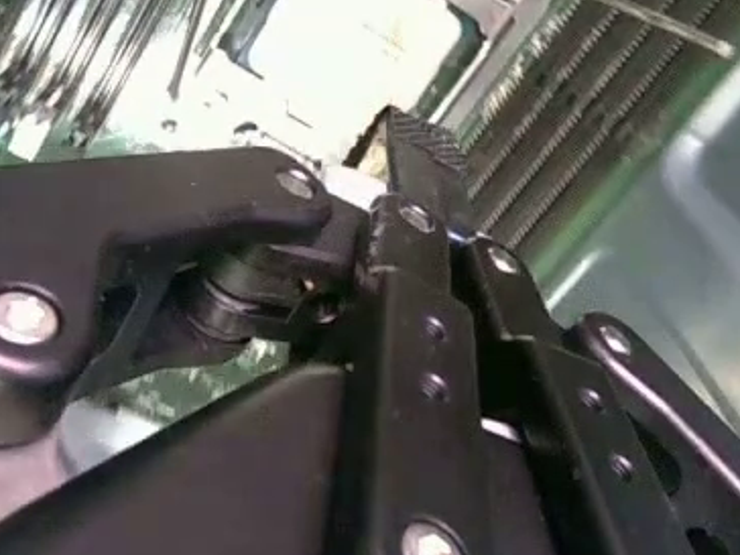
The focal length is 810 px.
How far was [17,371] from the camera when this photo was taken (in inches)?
2.69

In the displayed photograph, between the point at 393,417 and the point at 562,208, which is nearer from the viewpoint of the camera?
the point at 393,417

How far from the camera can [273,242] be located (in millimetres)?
112

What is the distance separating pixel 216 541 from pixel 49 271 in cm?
3.1

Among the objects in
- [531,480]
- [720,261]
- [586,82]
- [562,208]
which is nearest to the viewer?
[531,480]

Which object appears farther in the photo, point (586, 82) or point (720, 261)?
point (586, 82)

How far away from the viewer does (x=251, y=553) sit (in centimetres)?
6.8

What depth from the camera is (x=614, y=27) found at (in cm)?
20.8

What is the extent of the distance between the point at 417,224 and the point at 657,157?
125mm

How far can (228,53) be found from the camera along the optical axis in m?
0.20

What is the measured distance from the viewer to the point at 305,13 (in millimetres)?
195

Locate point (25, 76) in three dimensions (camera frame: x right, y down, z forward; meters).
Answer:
(-0.089, -0.052, 0.200)

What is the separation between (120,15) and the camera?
0.647 ft

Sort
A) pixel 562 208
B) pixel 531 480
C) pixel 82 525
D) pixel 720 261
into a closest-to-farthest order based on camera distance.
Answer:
1. pixel 82 525
2. pixel 531 480
3. pixel 720 261
4. pixel 562 208

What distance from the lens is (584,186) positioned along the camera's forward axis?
232mm

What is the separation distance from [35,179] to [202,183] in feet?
0.07

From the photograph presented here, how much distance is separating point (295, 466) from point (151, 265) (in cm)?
3.2

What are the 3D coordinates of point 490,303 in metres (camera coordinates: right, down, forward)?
(0.018, 0.004, 0.120)

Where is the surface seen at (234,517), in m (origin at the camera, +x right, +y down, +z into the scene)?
(-0.012, 0.020, 0.071)

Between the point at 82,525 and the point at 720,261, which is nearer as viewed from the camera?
the point at 82,525

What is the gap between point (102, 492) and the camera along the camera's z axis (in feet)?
0.22

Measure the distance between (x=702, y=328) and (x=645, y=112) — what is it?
6.5 cm

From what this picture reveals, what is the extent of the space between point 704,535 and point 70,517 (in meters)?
0.08
